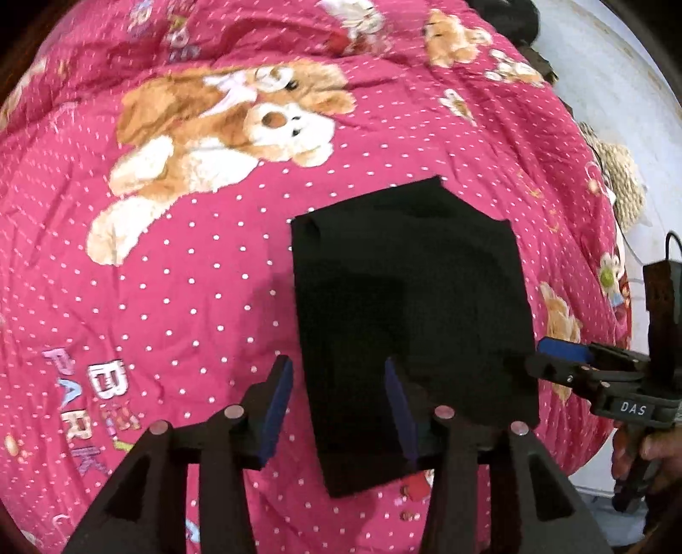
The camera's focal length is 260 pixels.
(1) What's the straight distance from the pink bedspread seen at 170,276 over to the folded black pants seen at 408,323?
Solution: That's roughly 162 millimetres.
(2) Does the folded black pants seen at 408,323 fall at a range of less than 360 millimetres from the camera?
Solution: Yes
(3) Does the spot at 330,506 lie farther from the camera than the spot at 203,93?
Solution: No
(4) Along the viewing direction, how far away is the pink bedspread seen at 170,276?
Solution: Its depth is about 144 millimetres.
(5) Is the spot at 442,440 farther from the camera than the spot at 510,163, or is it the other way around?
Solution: The spot at 510,163 is further away.
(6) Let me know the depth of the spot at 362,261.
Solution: Roughly 173 millimetres from the viewpoint.
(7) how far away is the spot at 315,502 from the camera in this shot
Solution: 138 millimetres.
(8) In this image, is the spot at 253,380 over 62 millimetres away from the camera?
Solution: Yes
